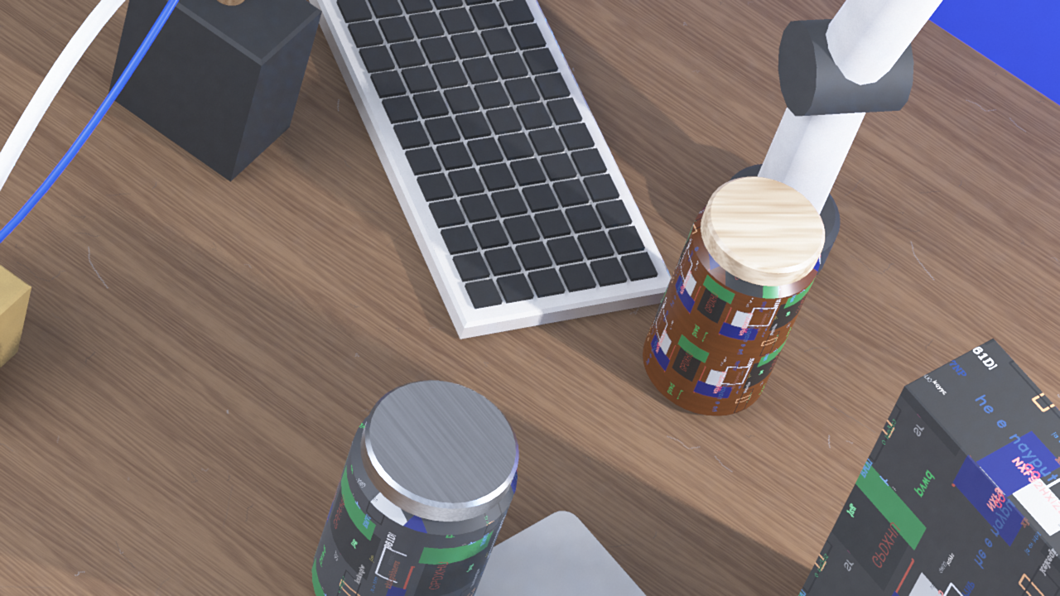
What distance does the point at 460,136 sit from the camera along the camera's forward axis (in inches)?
88.37

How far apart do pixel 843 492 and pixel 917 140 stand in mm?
270

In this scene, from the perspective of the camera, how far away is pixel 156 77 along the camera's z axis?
218.4 cm

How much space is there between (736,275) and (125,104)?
1.212 ft

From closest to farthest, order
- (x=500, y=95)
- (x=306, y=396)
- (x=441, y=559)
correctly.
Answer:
1. (x=441, y=559)
2. (x=306, y=396)
3. (x=500, y=95)

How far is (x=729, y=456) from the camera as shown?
216.7 cm

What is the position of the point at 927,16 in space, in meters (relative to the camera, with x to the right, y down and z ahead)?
(0.207, -0.146, 2.072)

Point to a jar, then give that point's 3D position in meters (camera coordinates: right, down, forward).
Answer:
(734, 296), at (0.107, -0.001, 2.094)

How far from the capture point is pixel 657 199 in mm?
2269

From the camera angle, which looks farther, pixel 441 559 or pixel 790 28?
pixel 790 28

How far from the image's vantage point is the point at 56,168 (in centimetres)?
201.0

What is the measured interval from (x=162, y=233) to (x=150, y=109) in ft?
0.25

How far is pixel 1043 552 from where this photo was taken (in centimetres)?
188.7

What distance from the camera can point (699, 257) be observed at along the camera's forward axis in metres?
2.10

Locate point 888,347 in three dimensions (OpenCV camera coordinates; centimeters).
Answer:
(20.2, 2.8, 224.0)

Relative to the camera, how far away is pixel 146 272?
2153 mm

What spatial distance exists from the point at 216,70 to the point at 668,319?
27.8cm

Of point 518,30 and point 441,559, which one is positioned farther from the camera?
point 518,30
